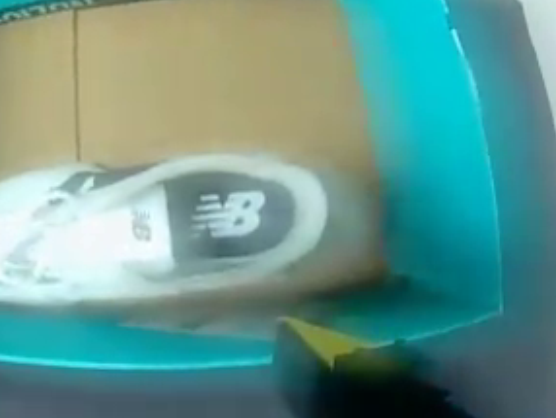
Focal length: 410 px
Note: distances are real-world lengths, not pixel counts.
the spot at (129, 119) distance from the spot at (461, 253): 27.2 centimeters
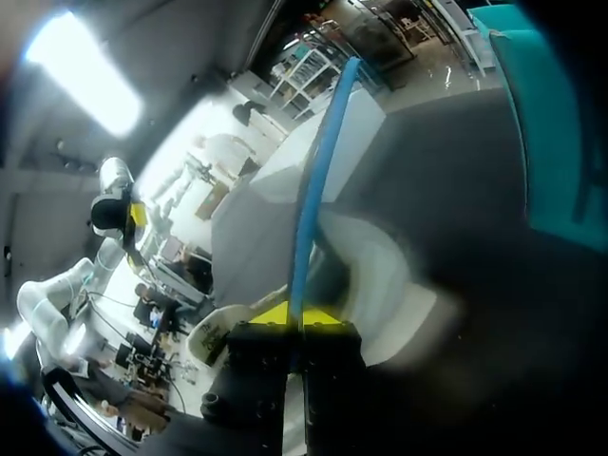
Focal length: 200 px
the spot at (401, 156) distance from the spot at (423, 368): 30.0 centimeters
